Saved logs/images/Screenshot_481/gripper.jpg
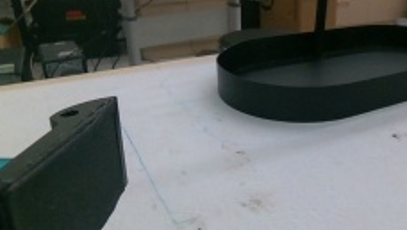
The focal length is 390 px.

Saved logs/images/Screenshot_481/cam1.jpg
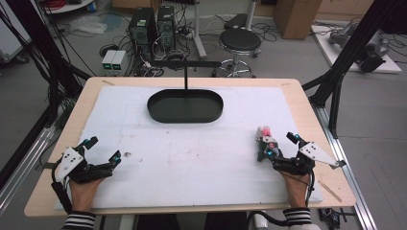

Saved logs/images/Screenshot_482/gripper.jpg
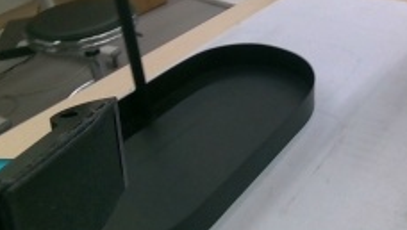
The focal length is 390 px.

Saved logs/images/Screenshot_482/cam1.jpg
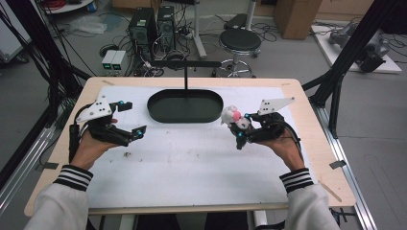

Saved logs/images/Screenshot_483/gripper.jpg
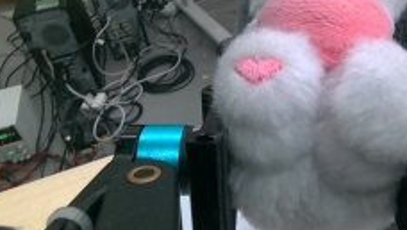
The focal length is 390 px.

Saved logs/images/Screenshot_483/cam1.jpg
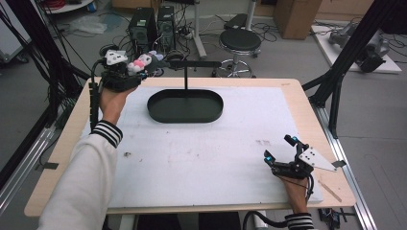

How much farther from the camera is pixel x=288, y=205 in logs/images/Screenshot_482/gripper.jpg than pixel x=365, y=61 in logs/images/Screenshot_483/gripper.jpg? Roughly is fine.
23 centimetres
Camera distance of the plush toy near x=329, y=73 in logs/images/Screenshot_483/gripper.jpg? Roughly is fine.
7 centimetres
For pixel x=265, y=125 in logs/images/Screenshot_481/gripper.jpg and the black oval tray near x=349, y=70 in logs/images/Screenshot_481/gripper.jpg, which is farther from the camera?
The black oval tray near x=349, y=70 in logs/images/Screenshot_481/gripper.jpg
